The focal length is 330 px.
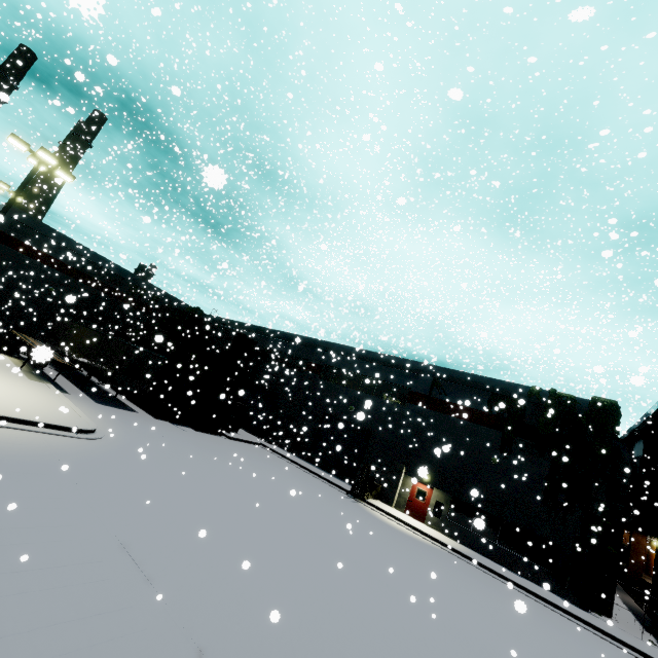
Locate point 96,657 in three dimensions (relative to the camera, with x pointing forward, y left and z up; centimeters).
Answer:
(471, 333, -470)

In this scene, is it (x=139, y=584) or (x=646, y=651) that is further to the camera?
(x=646, y=651)

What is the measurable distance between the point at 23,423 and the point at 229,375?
15197 mm

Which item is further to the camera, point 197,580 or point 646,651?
point 646,651

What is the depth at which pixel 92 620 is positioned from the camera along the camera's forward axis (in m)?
5.27

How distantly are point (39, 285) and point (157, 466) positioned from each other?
29.6 meters

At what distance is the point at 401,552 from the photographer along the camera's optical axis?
15.1 m

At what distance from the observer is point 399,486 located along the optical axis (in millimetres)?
23719

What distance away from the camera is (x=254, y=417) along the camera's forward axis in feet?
112

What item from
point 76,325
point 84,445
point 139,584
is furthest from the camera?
point 76,325

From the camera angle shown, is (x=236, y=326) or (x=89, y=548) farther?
(x=236, y=326)

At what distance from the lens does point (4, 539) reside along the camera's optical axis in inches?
246

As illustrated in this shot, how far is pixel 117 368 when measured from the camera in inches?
817

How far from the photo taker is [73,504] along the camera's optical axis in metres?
8.32

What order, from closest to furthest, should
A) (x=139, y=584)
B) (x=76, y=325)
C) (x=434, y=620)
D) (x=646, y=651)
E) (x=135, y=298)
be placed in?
1. (x=139, y=584)
2. (x=434, y=620)
3. (x=646, y=651)
4. (x=76, y=325)
5. (x=135, y=298)

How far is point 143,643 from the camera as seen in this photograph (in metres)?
5.23

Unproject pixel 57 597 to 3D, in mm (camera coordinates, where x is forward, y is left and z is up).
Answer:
(5426, 4485, -4434)

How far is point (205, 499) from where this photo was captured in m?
12.1

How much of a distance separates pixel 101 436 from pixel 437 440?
20447mm

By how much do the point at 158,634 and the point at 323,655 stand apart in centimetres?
325

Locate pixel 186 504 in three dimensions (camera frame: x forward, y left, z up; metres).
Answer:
(10.98, 4.75, -5.85)

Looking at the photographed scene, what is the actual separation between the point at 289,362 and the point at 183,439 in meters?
15.7

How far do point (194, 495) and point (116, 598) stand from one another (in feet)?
20.9
